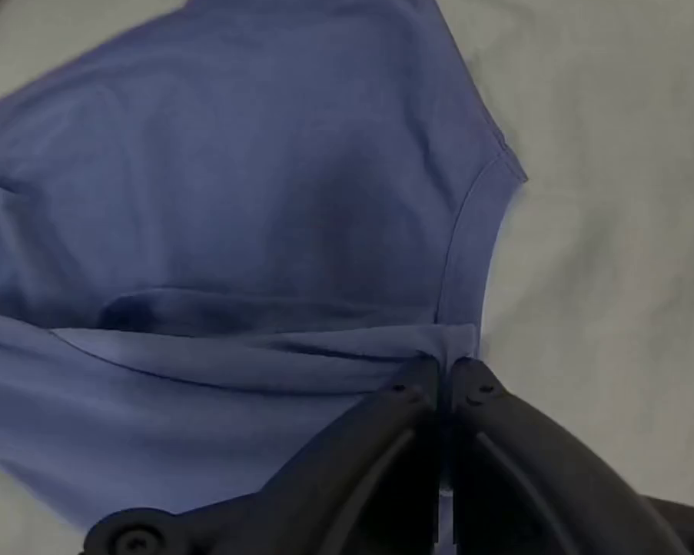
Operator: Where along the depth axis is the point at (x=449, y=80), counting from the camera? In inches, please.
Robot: Somewhere near 8.2 inches.
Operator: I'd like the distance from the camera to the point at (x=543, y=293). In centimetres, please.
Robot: Approximately 16.3 centimetres.
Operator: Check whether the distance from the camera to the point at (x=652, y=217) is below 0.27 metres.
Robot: yes
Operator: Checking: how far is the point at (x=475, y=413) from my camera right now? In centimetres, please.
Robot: Roughly 8.4 centimetres from the viewpoint.
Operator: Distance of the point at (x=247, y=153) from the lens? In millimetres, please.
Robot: 235 millimetres from the camera.
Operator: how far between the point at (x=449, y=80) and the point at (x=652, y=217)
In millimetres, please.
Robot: roughly 124 millimetres
